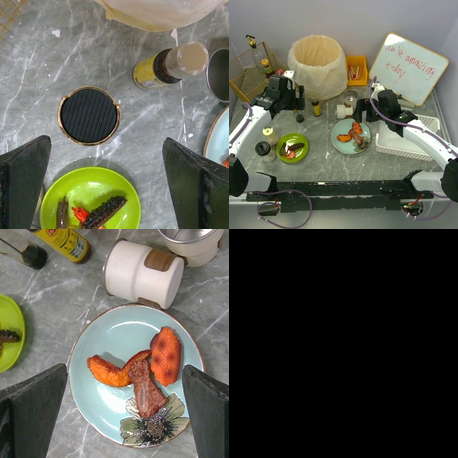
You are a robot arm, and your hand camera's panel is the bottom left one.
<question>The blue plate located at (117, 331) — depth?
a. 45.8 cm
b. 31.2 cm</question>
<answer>b.</answer>
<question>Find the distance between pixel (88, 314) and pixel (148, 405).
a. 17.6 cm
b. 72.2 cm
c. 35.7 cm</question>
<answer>a.</answer>
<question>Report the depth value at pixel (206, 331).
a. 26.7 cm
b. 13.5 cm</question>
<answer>a.</answer>
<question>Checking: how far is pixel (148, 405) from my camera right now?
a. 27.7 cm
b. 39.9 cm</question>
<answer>a.</answer>
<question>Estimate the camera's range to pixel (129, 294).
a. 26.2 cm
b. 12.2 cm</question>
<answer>a.</answer>
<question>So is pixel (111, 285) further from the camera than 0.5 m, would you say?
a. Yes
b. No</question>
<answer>b.</answer>
